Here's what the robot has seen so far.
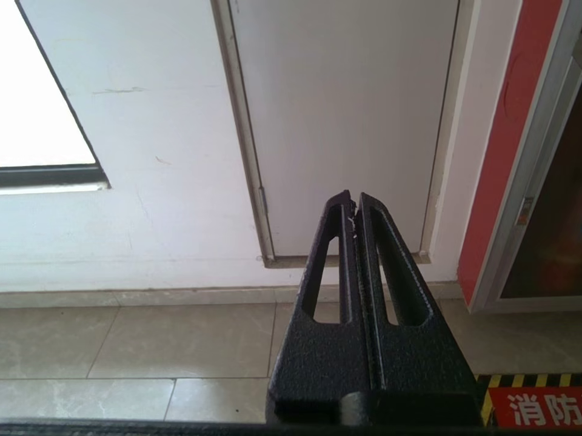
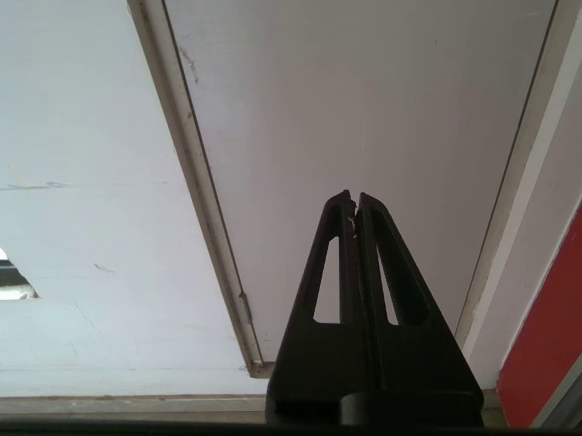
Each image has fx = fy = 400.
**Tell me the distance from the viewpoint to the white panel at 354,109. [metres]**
0.58

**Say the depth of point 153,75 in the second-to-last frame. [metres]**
0.94

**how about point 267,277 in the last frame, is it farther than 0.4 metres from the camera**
yes

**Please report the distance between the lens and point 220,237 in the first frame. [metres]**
1.26

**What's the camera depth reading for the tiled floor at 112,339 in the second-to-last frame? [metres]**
1.40

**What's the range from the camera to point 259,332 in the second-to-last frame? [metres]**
1.35

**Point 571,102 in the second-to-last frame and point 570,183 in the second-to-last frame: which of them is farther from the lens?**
point 570,183 in the second-to-last frame

